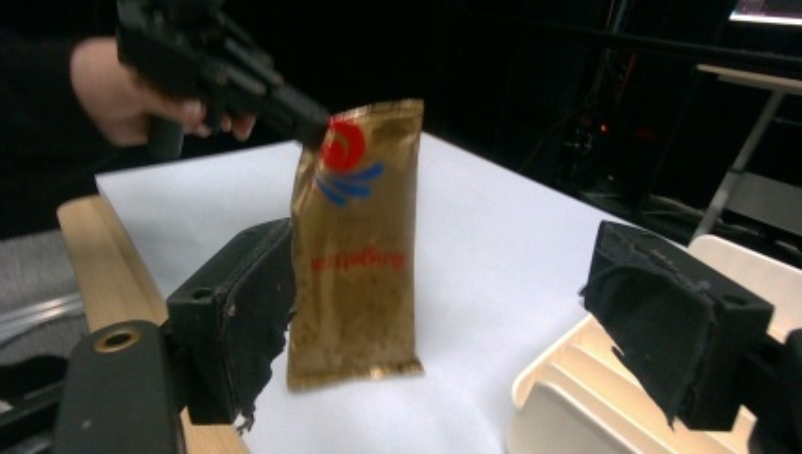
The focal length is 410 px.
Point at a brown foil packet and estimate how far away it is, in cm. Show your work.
Position in the image: (352, 330)
Edges: (354, 377), (356, 109)
Apparent size = √((356 − 354)² + (377 − 109)²) = 268 px
Physical size ≈ 18.4 cm
Distance = focal length × physical size / apparent size = 410 × 18.4 / 268 = 28.1 cm
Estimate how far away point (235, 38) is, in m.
0.28
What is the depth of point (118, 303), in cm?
36.6
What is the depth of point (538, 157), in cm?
170.9
